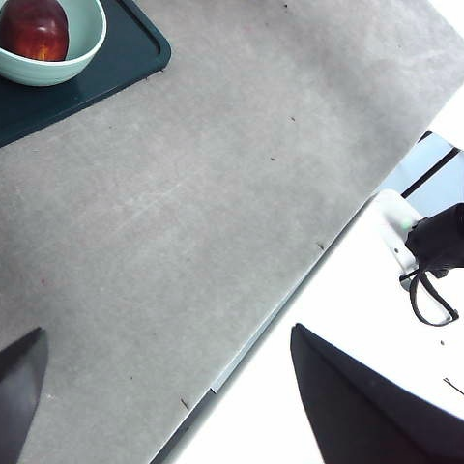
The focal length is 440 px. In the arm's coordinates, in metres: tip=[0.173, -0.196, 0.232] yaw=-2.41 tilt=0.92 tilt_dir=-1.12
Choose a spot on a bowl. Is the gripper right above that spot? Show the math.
Bowl: pixel (81, 49)
Going straight down, the gripper lands at: (66, 422)
Error right in the image ~ -0.025 m, after correcting for the viewing angle (in raw pixels, the point is right of the landing spot)
Error up in the image ~ 0.301 m
Image right, in the arm's axes = (cos(yaw), sin(yaw)) = (cos(-2.41), sin(-2.41)) = (-0.744, -0.668)
Image up, in the arm's axes = (-sin(yaw), cos(yaw)) = (0.668, -0.744)
Move = error right * image right + error up * image up = -0.025 * (-0.744, -0.668) + 0.301 * (0.668, -0.744) = (0.220, -0.207) m
New position = tip + move = (0.173, -0.196) + (0.220, -0.207) = (0.393, -0.403) m
Length of the move = sqrt(0.220**2 + (-0.207)**2) = 0.302 m
Lined up (within 0.02 m)? 0.302 >= 0.02, so no
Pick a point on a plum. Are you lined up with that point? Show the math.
Plum: pixel (33, 28)
Going straight down, the gripper lands at: (66, 422)
Error right in the image ~ -0.067 m
Error up in the image ~ 0.280 m
Image right, in the arm's axes = (cos(yaw), sin(yaw)) = (cos(-2.41), sin(-2.41)) = (-0.744, -0.668)
Image up, in the arm's axes = (-sin(yaw), cos(yaw)) = (0.668, -0.744)
Move = error right * image right + error up * image up = -0.067 * (-0.744, -0.668) + 0.280 * (0.668, -0.744) = (0.237, -0.164) m
New position = tip + move = (0.173, -0.196) + (0.237, -0.164) = (0.410, -0.360) m
Length of the move = sqrt(0.237**2 + (-0.164)**2) = 0.288 m
Lined up (within 0.02 m)? 0.288 >= 0.02, so no
